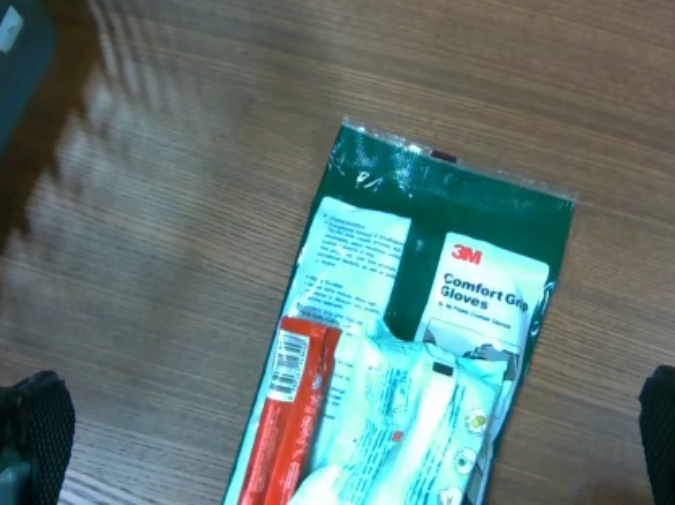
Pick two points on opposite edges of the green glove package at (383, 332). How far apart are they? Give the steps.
True size ≈ 13.4 cm
Endpoints: (285, 301), (521, 376)
Size in pixels = sqrt((521 - 285)^2 + (376 - 301)^2) = 248 px
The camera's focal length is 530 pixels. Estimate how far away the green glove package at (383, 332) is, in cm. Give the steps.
Depth = focal length * true size / size in pixels = 530 * 13.4 / 248 = 28.6 cm
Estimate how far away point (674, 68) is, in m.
0.323
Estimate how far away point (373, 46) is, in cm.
32.0
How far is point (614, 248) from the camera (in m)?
0.302
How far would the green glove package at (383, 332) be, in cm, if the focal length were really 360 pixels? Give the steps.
Depth = focal length * true size / size in pixels = 360 * 13.4 / 248 = 19.5 cm
